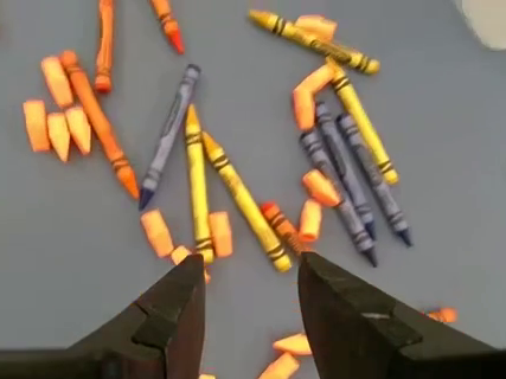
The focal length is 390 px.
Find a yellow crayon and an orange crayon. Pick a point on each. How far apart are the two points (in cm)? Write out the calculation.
Yellow crayon: at (217, 155), depth ~ 22.2 cm
Orange crayon: at (69, 59), depth ~ 21.5 cm
Offset across the image ~ 9.8 cm
Depth offset = 22.2 - 21.5 = 0.7 cm
Total distance = sqrt(offset across the image**2 + depth offset**2) = sqrt(9.8**2 + 0.7**2) = 9.8 cm
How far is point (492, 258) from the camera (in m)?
0.25
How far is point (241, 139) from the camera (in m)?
0.23
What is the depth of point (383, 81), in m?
0.26
